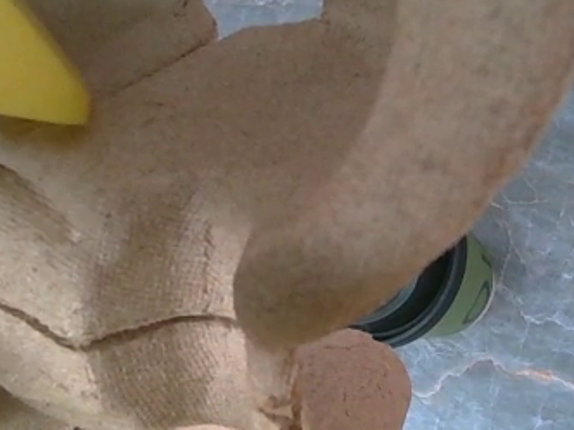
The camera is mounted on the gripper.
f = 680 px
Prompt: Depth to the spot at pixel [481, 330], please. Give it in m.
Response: The depth of the spot at pixel [481, 330] is 0.380 m.

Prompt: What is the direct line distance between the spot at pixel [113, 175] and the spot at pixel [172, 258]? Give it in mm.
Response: From the spot at pixel [113, 175] to the spot at pixel [172, 258] it is 9 mm.

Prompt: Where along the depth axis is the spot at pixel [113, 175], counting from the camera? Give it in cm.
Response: In this image, the depth of the spot at pixel [113, 175] is roughly 6.3 cm.

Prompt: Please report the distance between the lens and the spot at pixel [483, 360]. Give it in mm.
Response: In camera coordinates, the spot at pixel [483, 360] has a depth of 376 mm.

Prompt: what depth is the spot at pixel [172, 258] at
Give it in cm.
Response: From the viewpoint of this photo, the spot at pixel [172, 258] is 6.2 cm away.

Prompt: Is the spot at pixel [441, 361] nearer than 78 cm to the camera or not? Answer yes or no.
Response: Yes.

